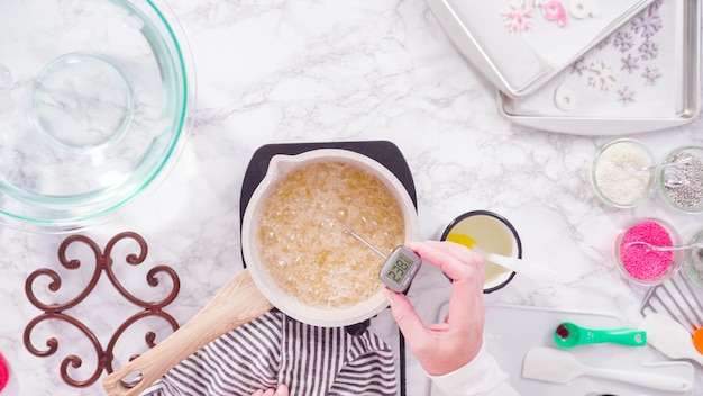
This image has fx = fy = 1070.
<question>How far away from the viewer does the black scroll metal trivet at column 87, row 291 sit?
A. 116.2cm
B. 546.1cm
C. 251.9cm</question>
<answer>A</answer>
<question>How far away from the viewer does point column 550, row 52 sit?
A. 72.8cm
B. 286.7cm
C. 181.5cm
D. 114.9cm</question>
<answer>D</answer>
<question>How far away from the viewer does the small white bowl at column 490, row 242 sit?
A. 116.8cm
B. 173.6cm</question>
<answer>A</answer>
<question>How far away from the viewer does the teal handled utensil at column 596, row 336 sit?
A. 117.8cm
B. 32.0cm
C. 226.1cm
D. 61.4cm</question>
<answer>A</answer>
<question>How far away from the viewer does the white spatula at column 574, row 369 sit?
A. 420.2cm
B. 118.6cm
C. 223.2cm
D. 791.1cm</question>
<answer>B</answer>
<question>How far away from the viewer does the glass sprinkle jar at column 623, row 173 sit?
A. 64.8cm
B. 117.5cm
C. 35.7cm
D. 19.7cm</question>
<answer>B</answer>
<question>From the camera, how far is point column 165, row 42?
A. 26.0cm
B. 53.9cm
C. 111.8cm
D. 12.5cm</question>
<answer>C</answer>
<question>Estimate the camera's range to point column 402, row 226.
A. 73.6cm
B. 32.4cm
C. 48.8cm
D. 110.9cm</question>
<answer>D</answer>
